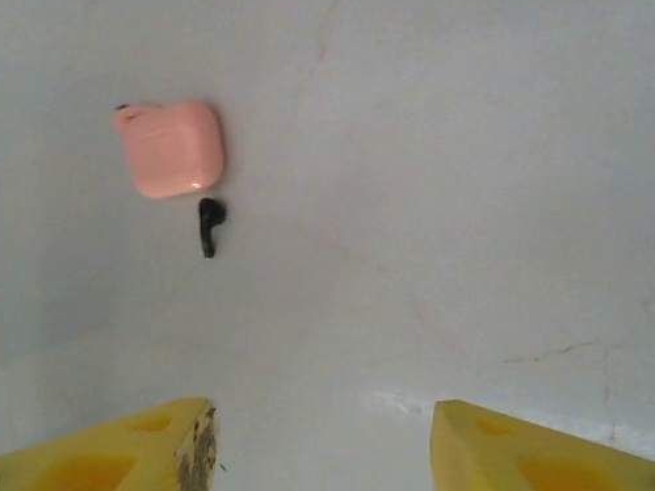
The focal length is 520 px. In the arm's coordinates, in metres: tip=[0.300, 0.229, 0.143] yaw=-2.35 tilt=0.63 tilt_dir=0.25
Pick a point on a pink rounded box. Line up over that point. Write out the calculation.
Pink rounded box: pixel (171, 141)
Where the gripper would land: (495, 281)
Gap right in the image ~ -0.152 m
Gap up in the image ~ 0.055 m
Image right, in the arm's axes = (cos(yaw), sin(yaw)) = (cos(-2.35), sin(-2.35)) = (-0.703, -0.711)
Image up, in the arm's axes = (-sin(yaw), cos(yaw)) = (0.711, -0.703)
Move = gap right * image right + gap up * image up = -0.152 * (-0.703, -0.711) + 0.055 * (0.711, -0.703) = (0.146, 0.069) m
Goal = tip + move = (0.300, 0.229) + (0.146, 0.069) = (0.446, 0.298) m
Distance to move = sqrt(0.146**2 + 0.069**2) = 0.161 m
Lined up already (within 0.02 m)? 0.161 >= 0.02, so no
